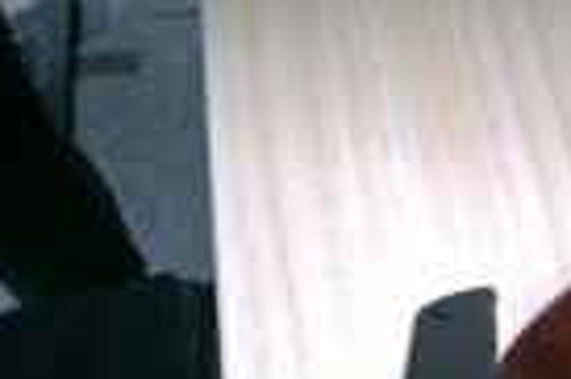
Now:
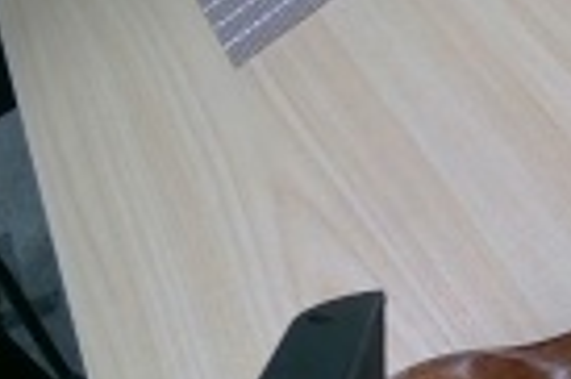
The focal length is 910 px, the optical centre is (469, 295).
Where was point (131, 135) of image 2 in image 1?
[397, 80]
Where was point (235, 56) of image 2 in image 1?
out of view
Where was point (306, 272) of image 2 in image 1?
out of view
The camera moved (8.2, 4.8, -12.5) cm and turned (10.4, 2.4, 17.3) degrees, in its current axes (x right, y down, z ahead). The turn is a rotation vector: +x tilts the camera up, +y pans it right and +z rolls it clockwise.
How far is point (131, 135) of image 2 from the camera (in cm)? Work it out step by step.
In image 1: (397, 80)
Lens distortion: small
With the camera's turn undone = (397, 80) rotated by (-10.4, -2.4, -17.3) degrees = (326, 282)
Parallax in x = 326 - 131 = 195 px
Pixels from centre = 326 - 469 = -143 px
Depth = (focal length * move right - pixels from centre * move ahead) / parallax = (910 * 8.2 - (-143) * (-12.5)) / 195 = (7462 - 1787.5) / 195 = 5674.5 / 195 = 29.1 cm
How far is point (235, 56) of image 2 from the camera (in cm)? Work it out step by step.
In image 1: out of view, so can't triangulate
Estimated depth: about 28.4 cm
